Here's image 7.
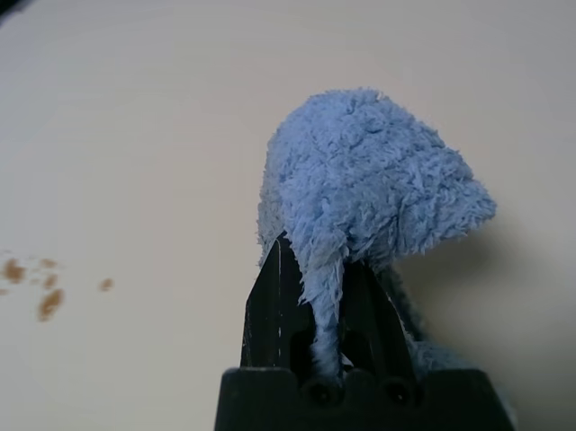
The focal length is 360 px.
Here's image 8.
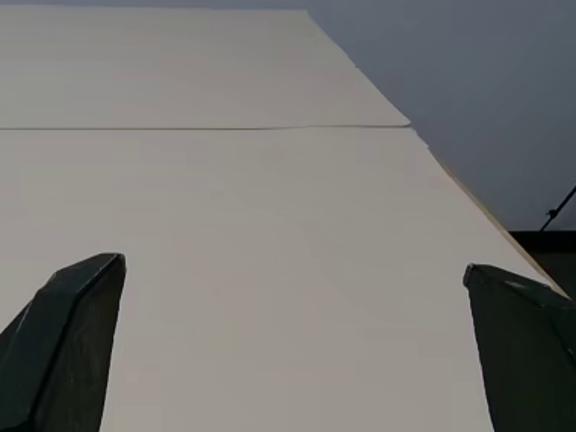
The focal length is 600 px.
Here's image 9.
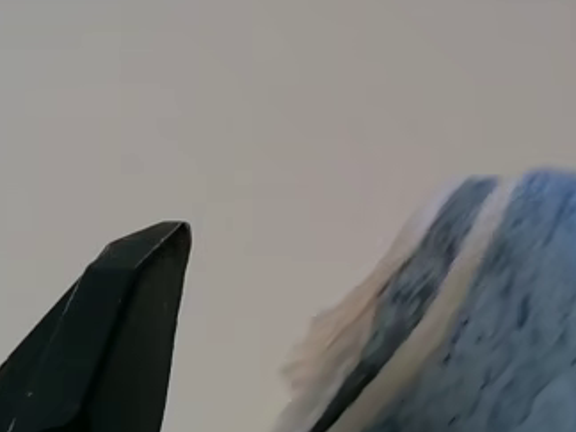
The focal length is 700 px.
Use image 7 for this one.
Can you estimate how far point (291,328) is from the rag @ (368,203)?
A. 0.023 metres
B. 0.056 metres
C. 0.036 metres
C.

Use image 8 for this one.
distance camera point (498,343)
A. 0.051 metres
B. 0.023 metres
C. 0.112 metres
C.

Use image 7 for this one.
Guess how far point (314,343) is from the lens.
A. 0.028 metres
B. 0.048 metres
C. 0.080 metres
C.

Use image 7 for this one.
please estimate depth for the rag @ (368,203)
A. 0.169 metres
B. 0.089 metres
B.

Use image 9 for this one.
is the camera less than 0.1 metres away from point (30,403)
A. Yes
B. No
A.

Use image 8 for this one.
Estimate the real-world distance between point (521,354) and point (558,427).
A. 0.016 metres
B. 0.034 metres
A.

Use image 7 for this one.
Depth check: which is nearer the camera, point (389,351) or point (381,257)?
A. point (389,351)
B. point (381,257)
A.

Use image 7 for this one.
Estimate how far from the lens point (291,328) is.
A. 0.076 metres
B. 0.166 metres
A.

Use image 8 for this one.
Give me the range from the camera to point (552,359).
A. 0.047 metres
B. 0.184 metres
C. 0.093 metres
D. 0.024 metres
C.

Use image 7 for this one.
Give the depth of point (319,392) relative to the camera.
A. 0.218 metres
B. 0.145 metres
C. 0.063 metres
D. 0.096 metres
C.

